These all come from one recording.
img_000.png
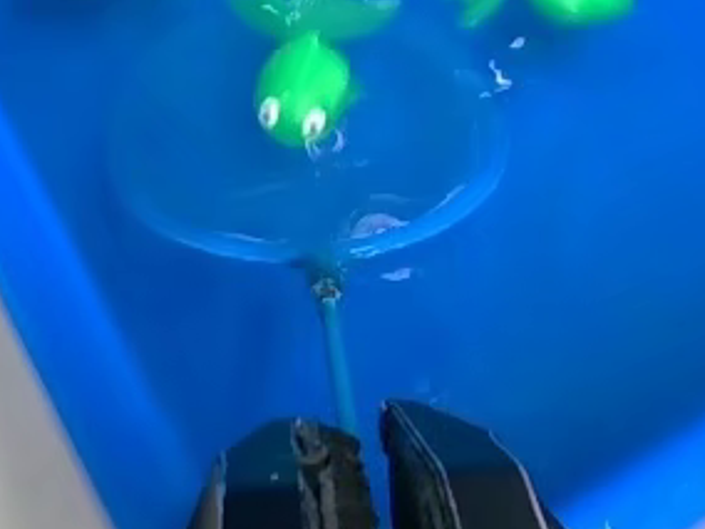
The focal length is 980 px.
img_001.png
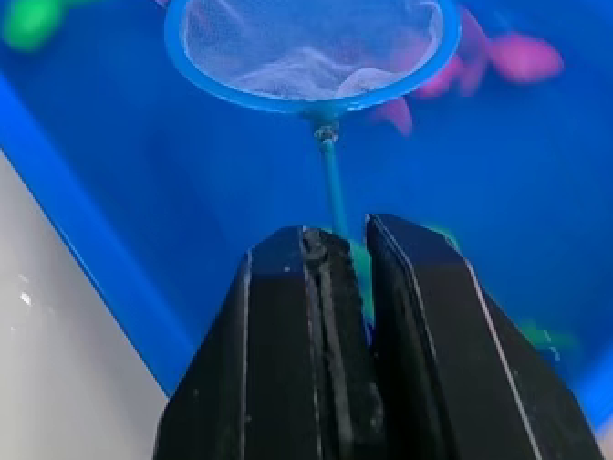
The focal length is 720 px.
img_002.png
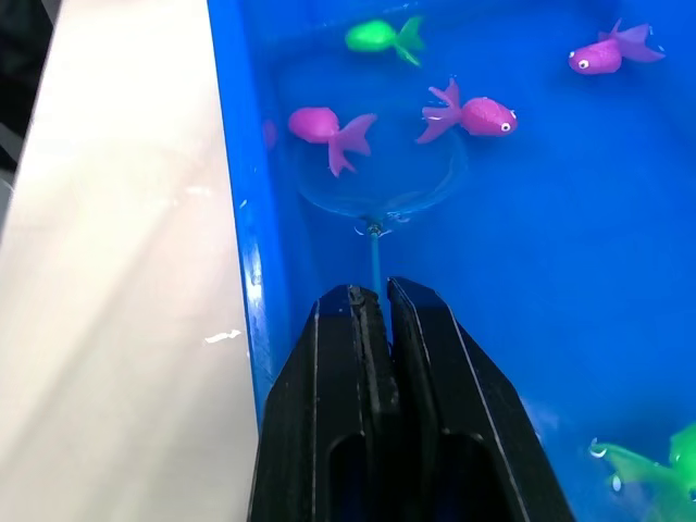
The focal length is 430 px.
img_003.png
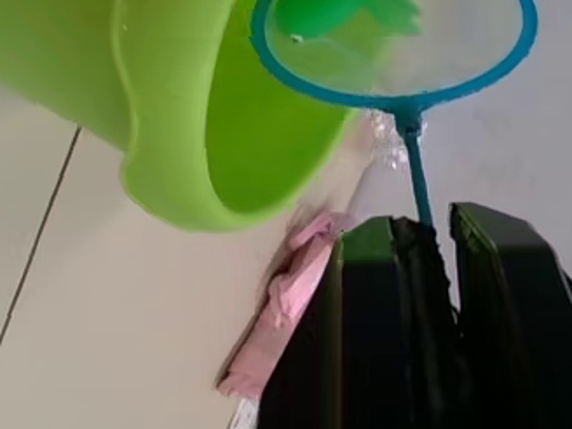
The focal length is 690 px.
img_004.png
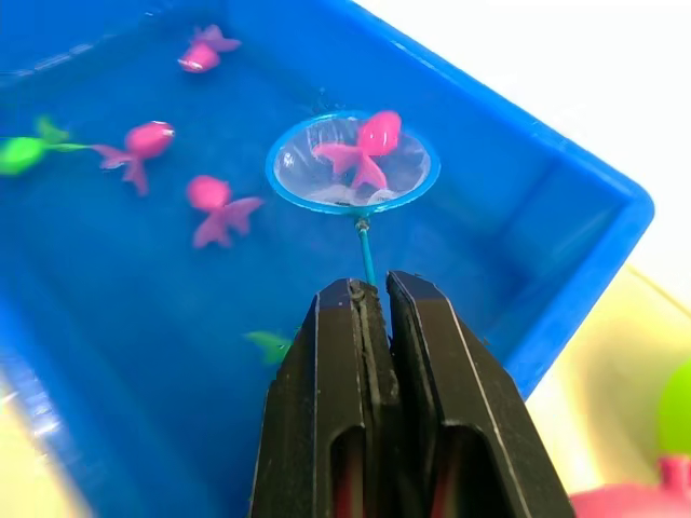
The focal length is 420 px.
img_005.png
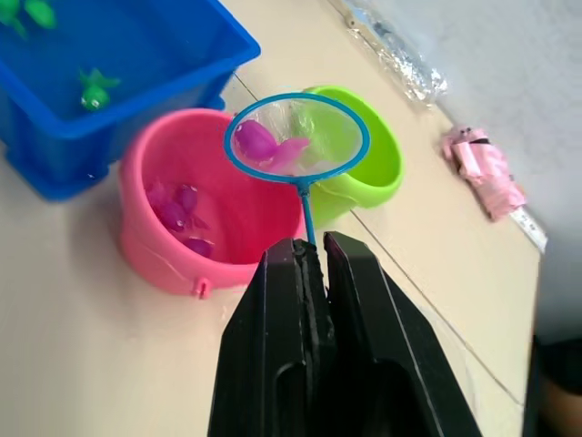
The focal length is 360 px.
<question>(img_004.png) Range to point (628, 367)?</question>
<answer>19.1 cm.</answer>
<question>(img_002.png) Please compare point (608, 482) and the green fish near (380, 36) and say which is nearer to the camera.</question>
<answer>Point (608, 482).</answer>
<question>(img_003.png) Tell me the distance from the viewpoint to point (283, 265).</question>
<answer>56.1 cm.</answer>
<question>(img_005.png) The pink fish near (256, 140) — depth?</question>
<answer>18.7 cm.</answer>
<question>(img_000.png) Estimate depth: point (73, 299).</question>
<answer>10.9 cm.</answer>
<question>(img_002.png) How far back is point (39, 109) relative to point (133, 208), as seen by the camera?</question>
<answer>4.5 cm.</answer>
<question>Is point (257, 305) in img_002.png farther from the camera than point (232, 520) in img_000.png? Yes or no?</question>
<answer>Yes.</answer>
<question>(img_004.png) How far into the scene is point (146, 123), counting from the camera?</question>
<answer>22.5 cm.</answer>
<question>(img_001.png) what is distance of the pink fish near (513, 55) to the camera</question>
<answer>22.7 cm.</answer>
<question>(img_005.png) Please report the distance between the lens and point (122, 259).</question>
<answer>25.2 cm.</answer>
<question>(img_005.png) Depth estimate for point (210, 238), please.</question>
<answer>27.9 cm.</answer>
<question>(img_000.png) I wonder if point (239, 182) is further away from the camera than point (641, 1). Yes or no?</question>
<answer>No.</answer>
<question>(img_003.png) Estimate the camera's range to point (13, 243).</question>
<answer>27.6 cm.</answer>
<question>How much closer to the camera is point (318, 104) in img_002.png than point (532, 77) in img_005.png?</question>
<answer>42.5 cm.</answer>
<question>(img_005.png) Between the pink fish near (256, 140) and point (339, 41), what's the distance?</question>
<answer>46.2 cm.</answer>
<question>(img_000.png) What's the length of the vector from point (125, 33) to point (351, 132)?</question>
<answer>4.6 cm.</answer>
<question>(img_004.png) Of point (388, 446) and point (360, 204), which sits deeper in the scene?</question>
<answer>Point (360, 204).</answer>
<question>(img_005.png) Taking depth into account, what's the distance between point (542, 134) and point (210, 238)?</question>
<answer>67.3 cm.</answer>
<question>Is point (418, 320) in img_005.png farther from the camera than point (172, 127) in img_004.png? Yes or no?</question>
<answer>No.</answer>
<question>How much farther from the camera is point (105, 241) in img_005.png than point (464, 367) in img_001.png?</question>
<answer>19.0 cm.</answer>
